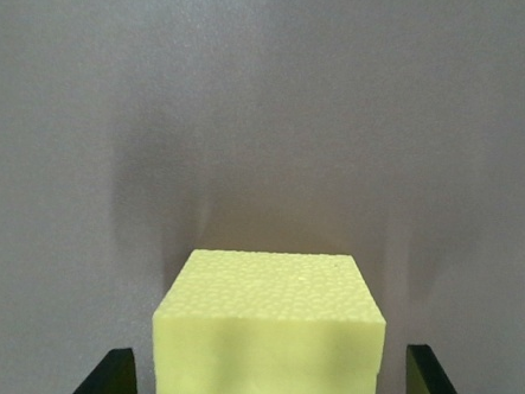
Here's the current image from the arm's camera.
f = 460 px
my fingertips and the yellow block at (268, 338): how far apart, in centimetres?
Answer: About 5.7 cm straight-line.
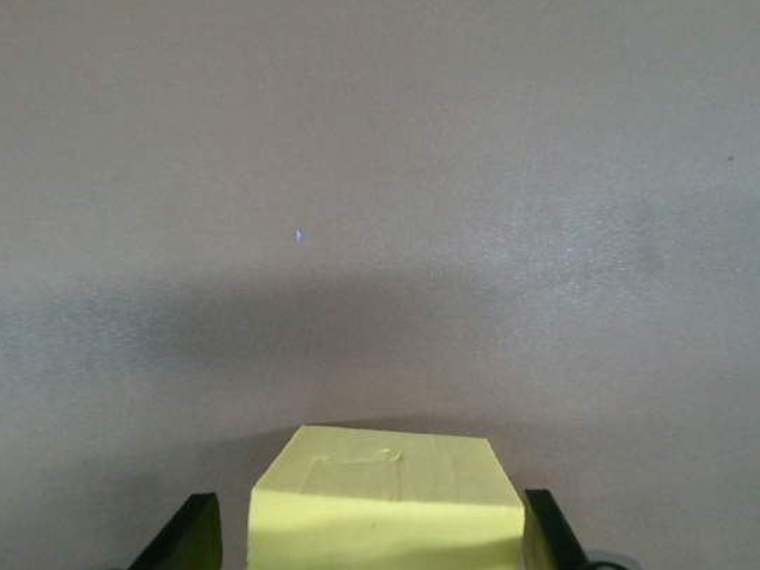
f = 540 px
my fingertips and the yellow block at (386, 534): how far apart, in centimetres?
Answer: About 4.7 cm straight-line.
